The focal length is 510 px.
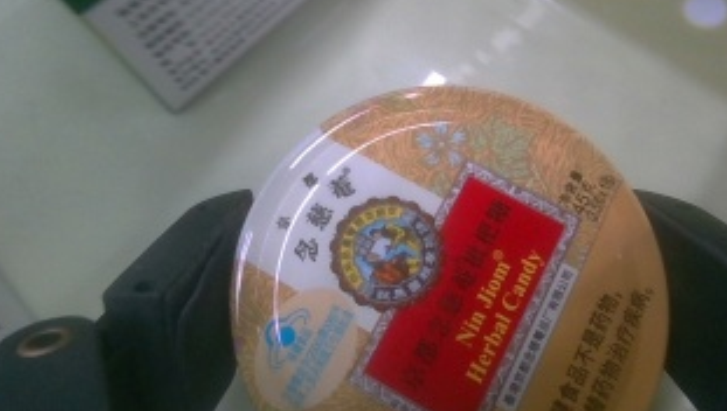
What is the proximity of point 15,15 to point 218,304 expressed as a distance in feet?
0.362

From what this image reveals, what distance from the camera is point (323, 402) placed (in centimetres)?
7.2

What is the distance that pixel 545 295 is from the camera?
0.239ft

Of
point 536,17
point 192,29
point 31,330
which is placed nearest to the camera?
point 31,330

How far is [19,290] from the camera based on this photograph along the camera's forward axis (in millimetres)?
117

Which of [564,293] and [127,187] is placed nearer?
[564,293]

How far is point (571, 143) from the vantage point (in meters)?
0.076

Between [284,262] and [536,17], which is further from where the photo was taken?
[536,17]

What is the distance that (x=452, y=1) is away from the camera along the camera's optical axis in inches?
5.17

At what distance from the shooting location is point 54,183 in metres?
0.123

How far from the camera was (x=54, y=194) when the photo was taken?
4.80 inches

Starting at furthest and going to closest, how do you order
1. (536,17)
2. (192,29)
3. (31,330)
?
1. (536,17)
2. (192,29)
3. (31,330)

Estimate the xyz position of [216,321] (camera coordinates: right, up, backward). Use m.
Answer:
(-0.022, -0.017, -0.077)

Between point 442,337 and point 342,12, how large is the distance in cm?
9.2

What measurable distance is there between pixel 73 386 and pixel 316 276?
32 millimetres

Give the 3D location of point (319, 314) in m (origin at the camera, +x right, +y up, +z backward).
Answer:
(-0.006, -0.016, -0.074)

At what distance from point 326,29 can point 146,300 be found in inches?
3.48

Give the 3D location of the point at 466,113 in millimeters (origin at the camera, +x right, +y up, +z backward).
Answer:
(16, 14, -76)

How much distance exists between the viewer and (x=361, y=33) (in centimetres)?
13.0

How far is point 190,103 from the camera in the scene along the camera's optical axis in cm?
12.5

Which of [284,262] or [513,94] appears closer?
[284,262]

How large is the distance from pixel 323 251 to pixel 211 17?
6.3 cm
